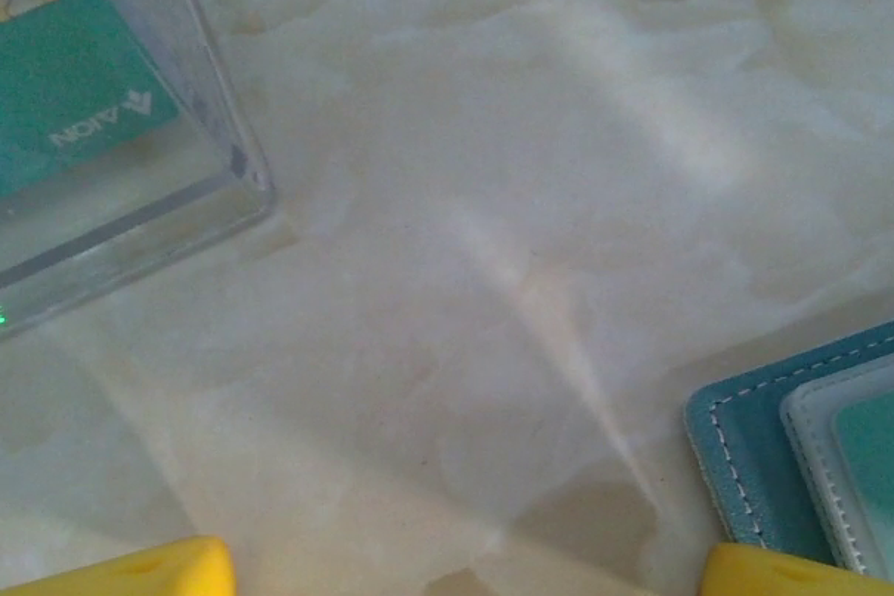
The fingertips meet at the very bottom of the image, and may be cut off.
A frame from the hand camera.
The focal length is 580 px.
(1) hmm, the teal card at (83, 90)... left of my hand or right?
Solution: Left
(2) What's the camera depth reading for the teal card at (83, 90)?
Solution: Roughly 9.3 centimetres
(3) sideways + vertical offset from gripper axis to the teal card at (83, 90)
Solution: Left 6.3 centimetres and up 7.0 centimetres
